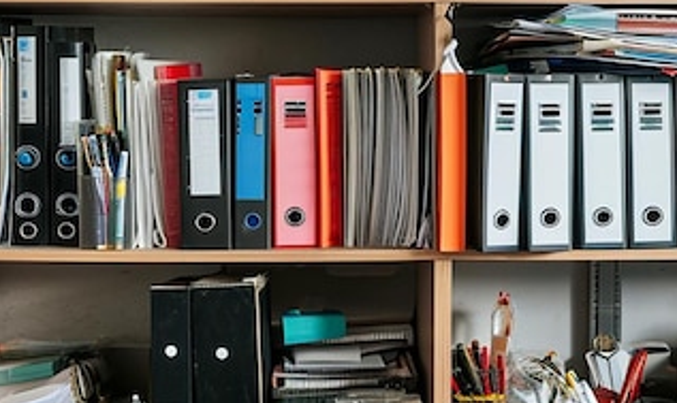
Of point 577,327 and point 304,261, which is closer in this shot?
point 304,261

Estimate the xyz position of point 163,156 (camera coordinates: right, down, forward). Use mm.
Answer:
(-312, -80, 1723)

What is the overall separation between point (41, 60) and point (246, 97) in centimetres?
37

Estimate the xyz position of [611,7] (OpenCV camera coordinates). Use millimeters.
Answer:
(480, -343, 1731)

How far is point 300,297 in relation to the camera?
2074 millimetres

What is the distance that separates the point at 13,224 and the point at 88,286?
14.5 inches

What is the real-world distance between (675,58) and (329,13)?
2.17ft

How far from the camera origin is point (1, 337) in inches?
80.8

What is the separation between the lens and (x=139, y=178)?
5.63 ft

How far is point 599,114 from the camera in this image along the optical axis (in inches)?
65.0

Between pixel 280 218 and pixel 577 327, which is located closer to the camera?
pixel 280 218

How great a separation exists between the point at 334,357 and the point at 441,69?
57 centimetres

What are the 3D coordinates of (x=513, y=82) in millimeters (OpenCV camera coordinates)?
(289, -198, 1623)

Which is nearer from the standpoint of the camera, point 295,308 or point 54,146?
point 54,146

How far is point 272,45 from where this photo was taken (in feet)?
6.70

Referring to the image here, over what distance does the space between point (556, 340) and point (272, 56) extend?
0.85 meters

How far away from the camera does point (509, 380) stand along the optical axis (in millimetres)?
1912

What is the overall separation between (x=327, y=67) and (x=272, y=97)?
38 cm

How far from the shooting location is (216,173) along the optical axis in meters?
1.69

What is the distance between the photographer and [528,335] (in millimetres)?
2100

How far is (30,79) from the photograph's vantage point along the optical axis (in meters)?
1.70
